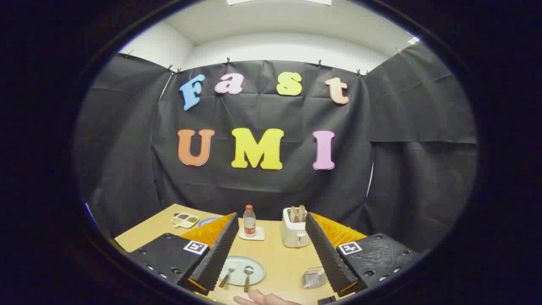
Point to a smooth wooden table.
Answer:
[288, 262]

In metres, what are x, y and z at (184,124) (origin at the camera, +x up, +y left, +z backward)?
(0.290, 0.737, -0.903)

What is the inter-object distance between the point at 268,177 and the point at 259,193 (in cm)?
14.5

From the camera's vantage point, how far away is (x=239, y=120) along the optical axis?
3.031ft

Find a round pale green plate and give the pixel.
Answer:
[253, 263]

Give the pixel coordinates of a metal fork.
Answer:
(230, 269)

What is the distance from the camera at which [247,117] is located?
92.6cm

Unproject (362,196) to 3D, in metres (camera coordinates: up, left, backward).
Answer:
(-0.359, -0.672, -0.841)

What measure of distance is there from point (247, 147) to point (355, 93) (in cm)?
101.4

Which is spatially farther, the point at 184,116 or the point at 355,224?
the point at 184,116

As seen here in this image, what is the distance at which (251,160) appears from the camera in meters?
0.92

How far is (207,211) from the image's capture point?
87.9cm

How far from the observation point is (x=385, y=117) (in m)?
0.71

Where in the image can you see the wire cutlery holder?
(314,278)

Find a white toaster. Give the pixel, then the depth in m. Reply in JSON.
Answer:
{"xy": [294, 232], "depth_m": 0.484}

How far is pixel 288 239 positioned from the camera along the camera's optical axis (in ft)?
1.63

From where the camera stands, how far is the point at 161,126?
34.38 inches

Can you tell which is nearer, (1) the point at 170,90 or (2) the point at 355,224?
(2) the point at 355,224

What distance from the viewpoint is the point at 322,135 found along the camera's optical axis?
0.92 metres

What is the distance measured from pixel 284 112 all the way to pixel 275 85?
283 mm

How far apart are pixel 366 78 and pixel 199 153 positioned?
163.5 cm

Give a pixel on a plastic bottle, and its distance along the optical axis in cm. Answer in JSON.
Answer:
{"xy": [249, 220], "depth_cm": 57.2}
